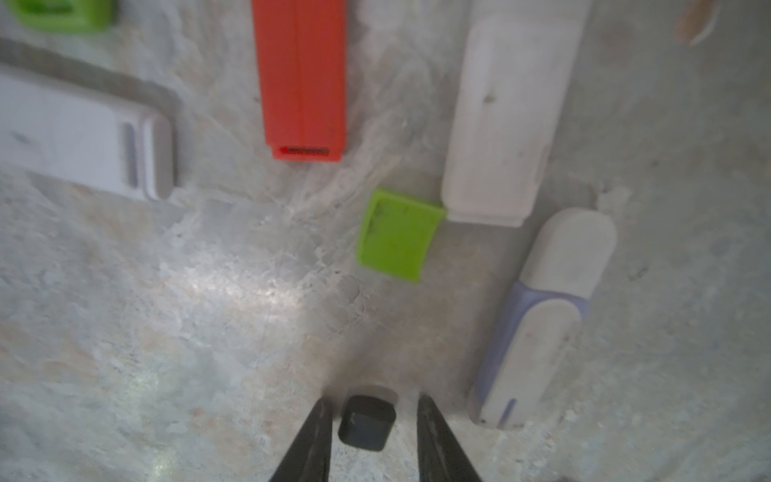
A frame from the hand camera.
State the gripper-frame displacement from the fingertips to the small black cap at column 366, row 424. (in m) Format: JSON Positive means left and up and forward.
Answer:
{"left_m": 0.003, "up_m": 0.000, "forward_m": -0.005}
